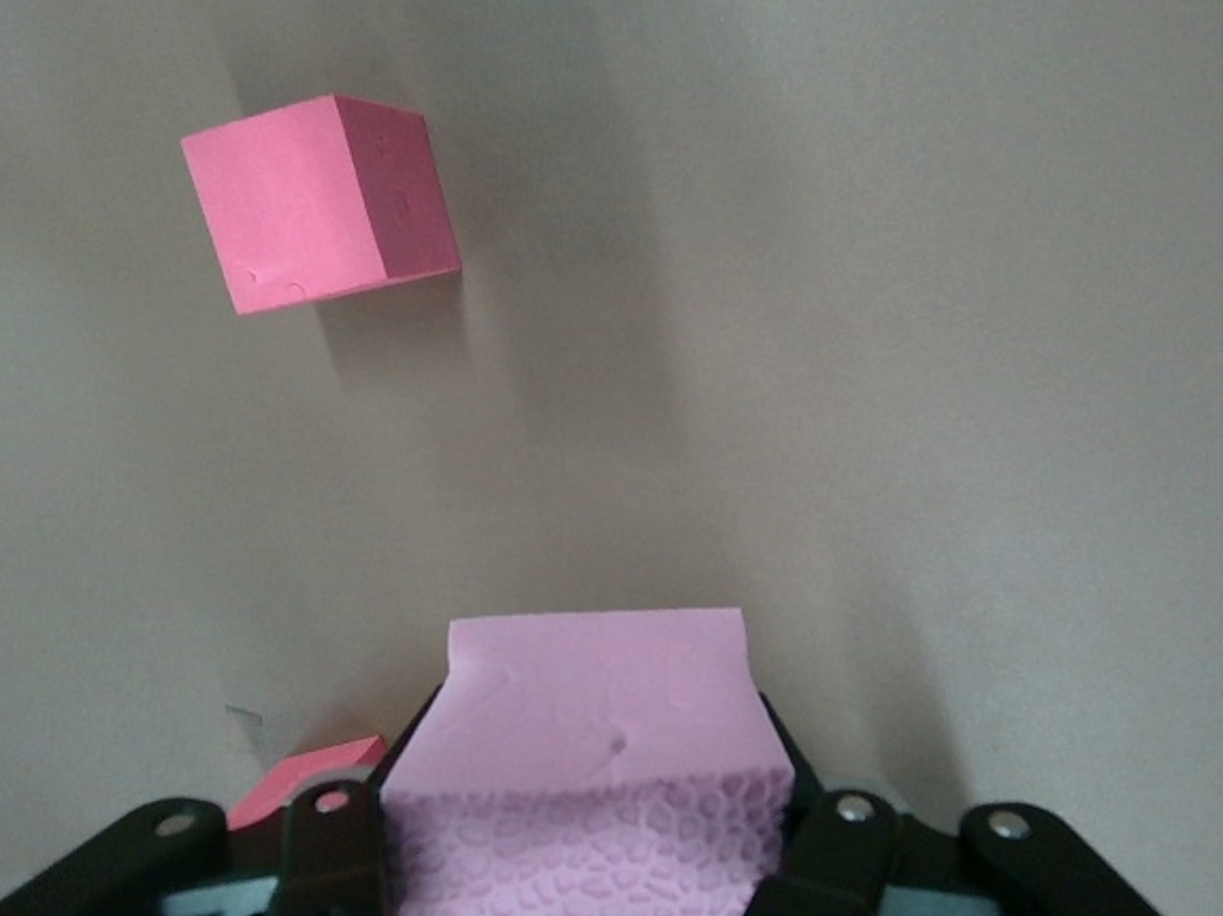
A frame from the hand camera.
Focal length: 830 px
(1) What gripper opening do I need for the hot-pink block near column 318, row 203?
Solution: 8.1 centimeters.
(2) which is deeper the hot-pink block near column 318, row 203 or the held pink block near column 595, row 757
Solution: The hot-pink block.
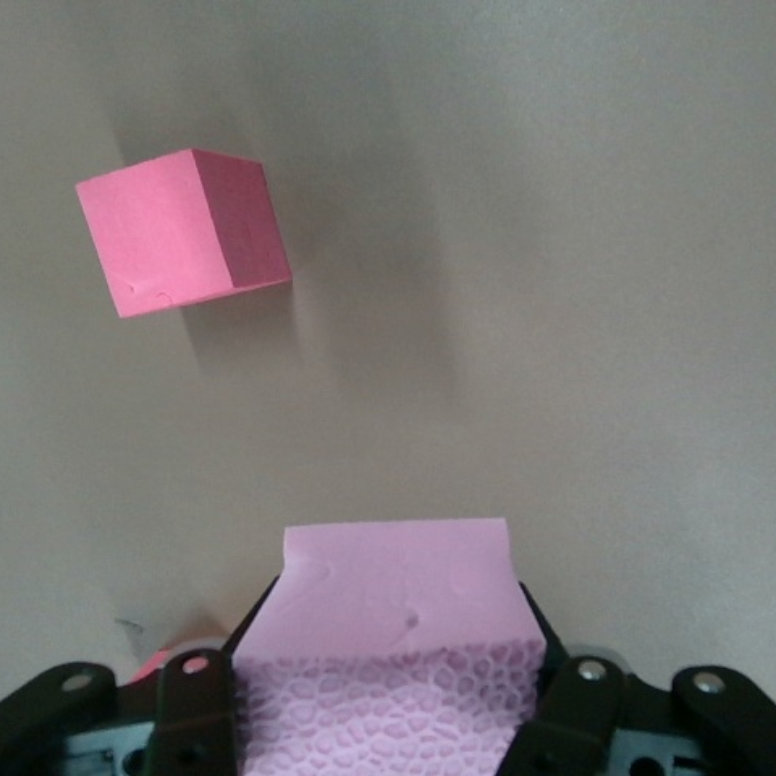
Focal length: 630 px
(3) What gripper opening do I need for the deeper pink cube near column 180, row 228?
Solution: 8.2 centimeters.
